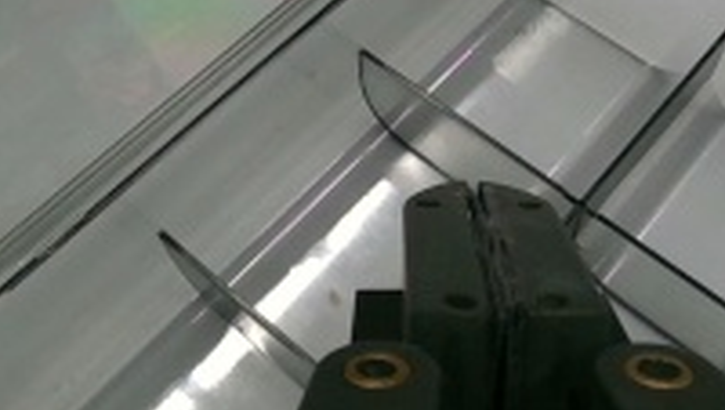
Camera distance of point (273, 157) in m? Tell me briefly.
Seen from the camera, point (273, 157) lies at a depth of 0.183 m.
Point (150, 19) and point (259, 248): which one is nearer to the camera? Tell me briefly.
Comparing point (150, 19) with point (259, 248), the nearer to the camera is point (259, 248).
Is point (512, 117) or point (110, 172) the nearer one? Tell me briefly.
Of point (512, 117) and point (110, 172), the camera is closer to point (110, 172).
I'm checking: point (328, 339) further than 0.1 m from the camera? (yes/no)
Yes
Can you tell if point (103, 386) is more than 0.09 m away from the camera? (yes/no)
Yes
